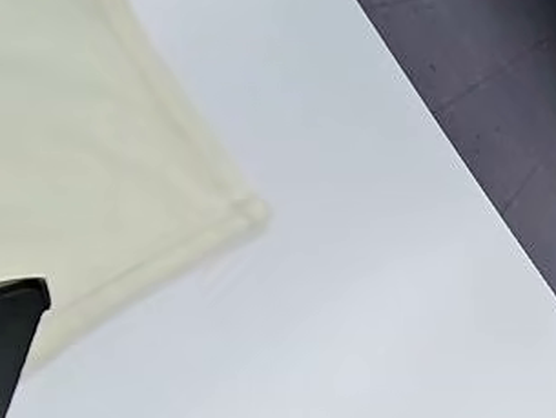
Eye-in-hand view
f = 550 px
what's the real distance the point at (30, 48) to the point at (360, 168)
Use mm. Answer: approximately 195 millimeters
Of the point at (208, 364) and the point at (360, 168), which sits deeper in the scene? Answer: the point at (360, 168)
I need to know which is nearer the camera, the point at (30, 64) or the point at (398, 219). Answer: the point at (30, 64)
